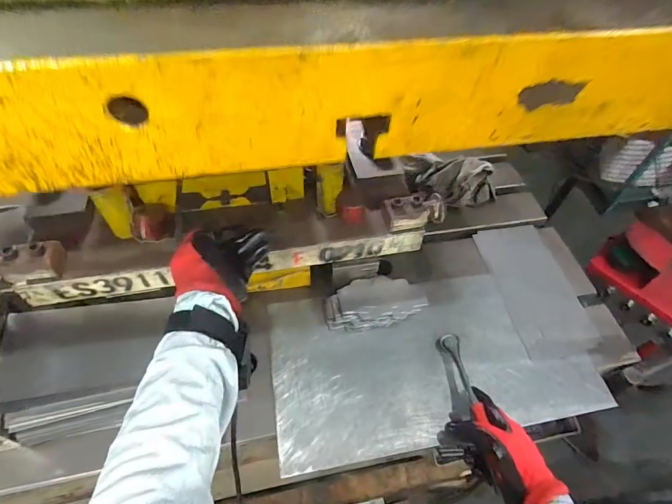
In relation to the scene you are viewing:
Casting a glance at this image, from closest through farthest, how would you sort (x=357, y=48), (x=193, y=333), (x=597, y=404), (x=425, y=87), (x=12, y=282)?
1. (x=357, y=48)
2. (x=425, y=87)
3. (x=193, y=333)
4. (x=12, y=282)
5. (x=597, y=404)

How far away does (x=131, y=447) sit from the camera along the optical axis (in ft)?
0.970

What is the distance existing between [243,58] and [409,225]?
1.324 feet

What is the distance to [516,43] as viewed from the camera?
25.9cm

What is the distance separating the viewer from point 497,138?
1.053 ft

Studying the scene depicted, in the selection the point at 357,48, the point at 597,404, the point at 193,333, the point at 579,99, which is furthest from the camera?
the point at 597,404

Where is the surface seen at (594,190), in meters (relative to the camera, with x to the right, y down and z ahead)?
(1.556, -0.369, 2.357)

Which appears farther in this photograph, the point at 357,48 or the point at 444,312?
the point at 444,312

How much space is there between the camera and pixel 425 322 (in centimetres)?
67.3

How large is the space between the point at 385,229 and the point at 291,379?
0.876 ft

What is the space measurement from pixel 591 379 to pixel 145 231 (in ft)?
2.315

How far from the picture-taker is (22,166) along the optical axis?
26.8cm

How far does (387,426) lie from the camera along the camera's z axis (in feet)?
1.849

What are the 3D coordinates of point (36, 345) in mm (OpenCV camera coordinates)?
(-392, 123, 543)

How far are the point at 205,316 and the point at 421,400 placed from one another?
0.358m

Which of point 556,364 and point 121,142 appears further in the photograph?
point 556,364

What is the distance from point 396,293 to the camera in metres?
0.650

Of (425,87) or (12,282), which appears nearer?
(425,87)

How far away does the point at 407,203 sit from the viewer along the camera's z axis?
593 mm

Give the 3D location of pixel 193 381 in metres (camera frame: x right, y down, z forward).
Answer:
(-0.119, 0.108, 0.341)

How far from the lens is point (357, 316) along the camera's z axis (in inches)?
24.73

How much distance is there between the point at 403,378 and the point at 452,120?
16.83 inches

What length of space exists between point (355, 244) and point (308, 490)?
892mm
